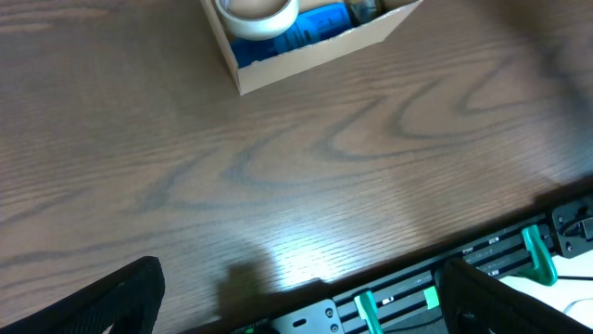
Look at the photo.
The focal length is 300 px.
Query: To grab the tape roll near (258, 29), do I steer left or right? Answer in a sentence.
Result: To grasp the tape roll near (258, 29), the jaws have to slide left.
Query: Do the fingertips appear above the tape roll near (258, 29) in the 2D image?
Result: No.
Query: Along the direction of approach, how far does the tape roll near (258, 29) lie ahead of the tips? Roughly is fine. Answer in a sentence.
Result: Depth-wise, along the approach, the tape roll near (258, 29) lies in front of the fingers by 0.27m.
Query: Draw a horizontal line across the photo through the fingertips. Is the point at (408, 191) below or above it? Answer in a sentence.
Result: The point at (408, 191) appears above the fingertips in the photo.
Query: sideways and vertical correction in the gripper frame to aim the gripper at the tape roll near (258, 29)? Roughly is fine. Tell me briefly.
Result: The gripper should go 0.04m to the left and 0.06m up.
